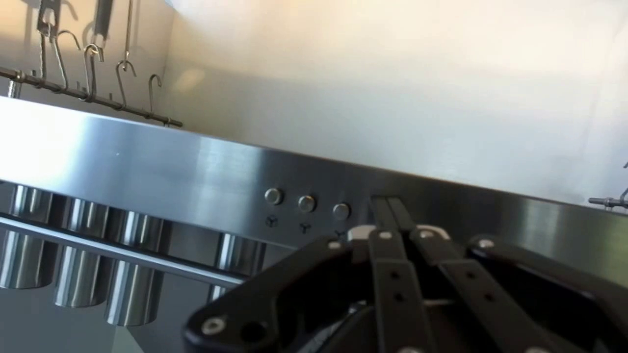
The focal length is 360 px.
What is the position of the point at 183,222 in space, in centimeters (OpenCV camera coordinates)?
(-7.2, 2.4, 19.5)

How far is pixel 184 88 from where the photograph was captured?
72.9cm

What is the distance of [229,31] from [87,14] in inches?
11.08

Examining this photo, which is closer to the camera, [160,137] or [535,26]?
[160,137]

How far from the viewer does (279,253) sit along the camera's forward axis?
0.694 ft

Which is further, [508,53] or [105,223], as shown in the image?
[508,53]

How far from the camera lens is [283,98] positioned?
2.258 feet

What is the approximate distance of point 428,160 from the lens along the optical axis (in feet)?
2.062

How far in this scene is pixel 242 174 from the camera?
0.618 ft

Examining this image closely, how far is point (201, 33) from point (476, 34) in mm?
521

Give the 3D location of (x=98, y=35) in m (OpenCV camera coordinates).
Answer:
(-0.302, -0.198, 0.502)

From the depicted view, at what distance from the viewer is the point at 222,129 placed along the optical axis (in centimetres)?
71.0

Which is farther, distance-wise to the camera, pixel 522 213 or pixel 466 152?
pixel 466 152

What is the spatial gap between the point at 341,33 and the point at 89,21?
1.320ft

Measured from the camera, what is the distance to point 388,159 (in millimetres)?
643

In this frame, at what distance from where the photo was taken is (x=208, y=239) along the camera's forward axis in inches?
8.60

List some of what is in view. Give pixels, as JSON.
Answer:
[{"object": "band", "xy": [196, 162]}]

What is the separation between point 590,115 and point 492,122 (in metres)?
0.144
